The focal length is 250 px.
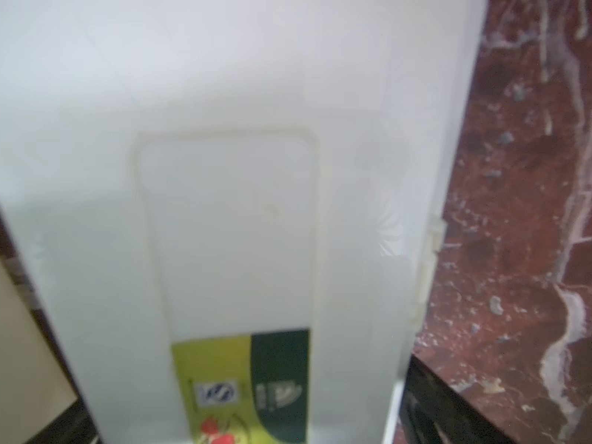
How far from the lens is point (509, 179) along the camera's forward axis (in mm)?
91

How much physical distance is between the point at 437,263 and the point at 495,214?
24 mm

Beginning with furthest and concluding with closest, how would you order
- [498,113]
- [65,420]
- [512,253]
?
[512,253], [498,113], [65,420]

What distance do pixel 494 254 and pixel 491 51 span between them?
0.064m

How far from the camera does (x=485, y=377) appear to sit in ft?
0.415

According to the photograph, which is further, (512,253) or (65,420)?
(512,253)

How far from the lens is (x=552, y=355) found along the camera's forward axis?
0.419ft

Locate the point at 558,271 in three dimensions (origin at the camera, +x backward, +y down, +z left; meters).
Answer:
(-0.110, 0.018, -0.101)

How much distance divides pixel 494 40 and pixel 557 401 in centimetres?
16.4

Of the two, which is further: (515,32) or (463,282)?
(463,282)

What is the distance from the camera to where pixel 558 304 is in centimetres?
11.6

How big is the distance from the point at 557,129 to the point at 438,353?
3.43 inches

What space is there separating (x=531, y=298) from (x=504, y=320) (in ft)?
0.042

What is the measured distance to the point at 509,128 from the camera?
0.278 ft

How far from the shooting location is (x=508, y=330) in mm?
117

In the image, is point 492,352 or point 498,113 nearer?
point 498,113

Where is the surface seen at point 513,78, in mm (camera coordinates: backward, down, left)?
(-79, -39, -62)

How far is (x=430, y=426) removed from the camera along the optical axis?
0.080 metres

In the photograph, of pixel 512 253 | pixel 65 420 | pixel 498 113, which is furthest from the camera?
pixel 512 253

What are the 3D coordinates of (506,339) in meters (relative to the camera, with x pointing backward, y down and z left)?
(-0.119, 0.047, -0.090)

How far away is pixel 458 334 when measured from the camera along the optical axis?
114mm

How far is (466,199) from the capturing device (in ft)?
0.298

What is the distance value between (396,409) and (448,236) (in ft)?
0.184
